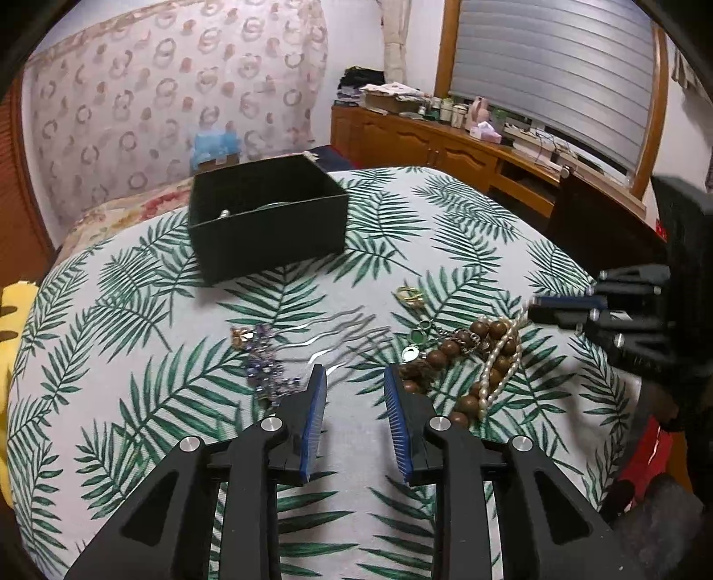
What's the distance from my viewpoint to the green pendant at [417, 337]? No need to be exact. 0.18 m
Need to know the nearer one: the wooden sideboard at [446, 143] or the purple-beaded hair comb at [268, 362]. The purple-beaded hair comb
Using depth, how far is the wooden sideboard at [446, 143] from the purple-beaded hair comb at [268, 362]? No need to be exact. 1.50 m
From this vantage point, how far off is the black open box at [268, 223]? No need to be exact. 0.19 m
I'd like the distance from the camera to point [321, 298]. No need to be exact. 0.20 m
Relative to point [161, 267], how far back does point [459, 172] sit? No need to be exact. 1.03 m
